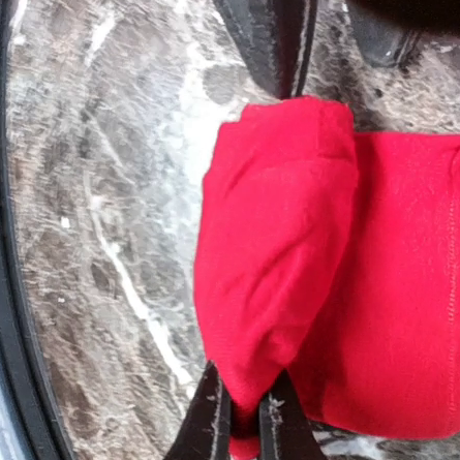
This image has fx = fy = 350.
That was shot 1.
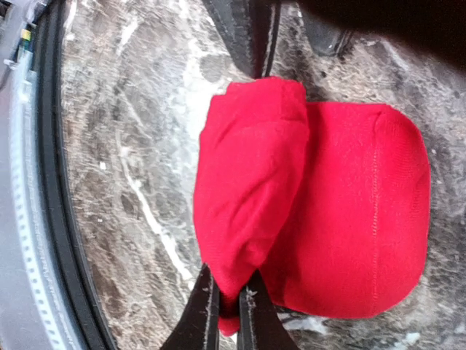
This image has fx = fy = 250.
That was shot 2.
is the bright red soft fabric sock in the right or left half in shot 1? right
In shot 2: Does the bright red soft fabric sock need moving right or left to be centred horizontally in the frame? left
